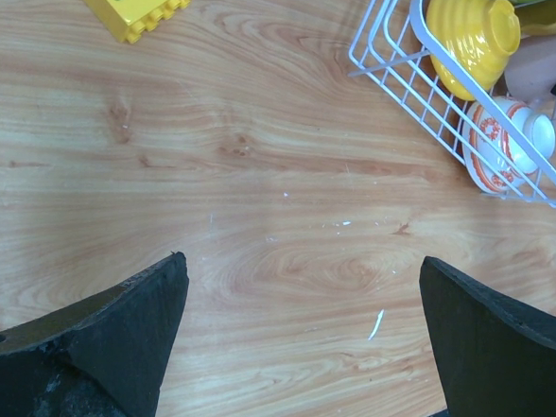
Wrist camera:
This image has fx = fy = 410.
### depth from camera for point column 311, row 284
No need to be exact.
~36 centimeters.

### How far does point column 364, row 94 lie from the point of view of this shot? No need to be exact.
~40 centimeters.

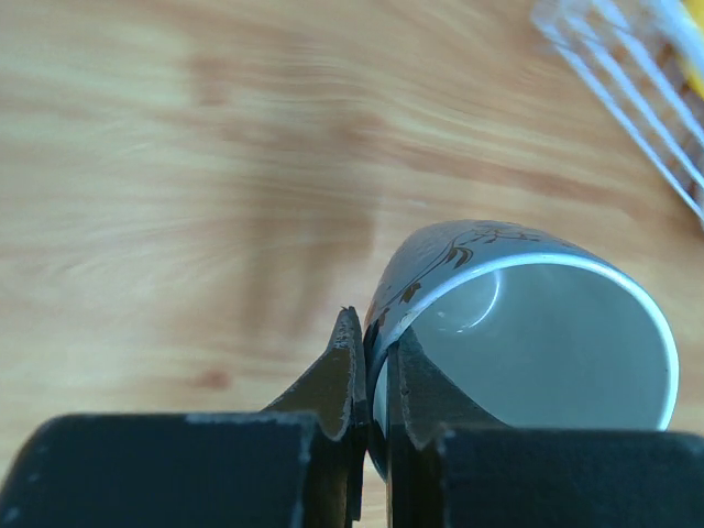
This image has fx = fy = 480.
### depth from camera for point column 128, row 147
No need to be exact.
~25 centimeters.

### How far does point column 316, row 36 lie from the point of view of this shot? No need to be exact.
~27 centimeters.

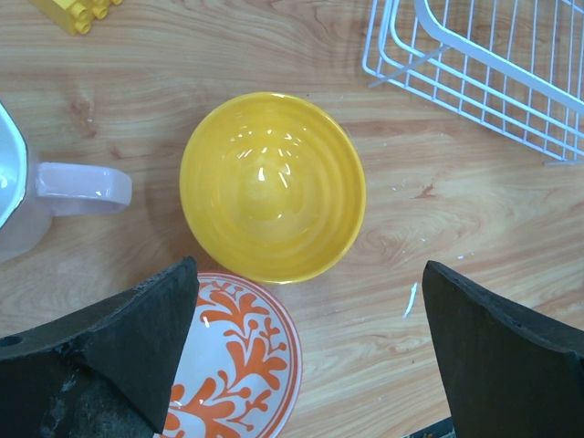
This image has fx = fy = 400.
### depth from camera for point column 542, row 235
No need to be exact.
~41 centimeters.

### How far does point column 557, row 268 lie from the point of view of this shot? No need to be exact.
~41 centimeters.

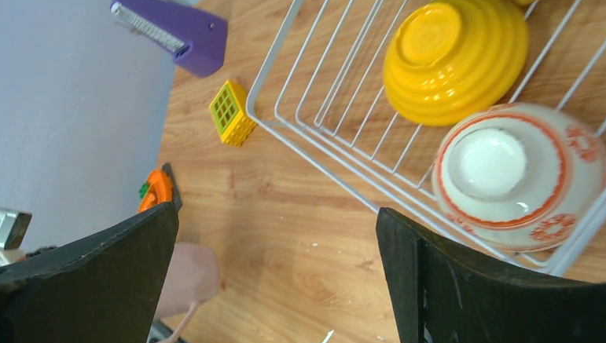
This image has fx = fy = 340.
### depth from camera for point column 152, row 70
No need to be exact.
~80 centimeters.

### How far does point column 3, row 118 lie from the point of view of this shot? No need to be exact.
~61 centimeters.

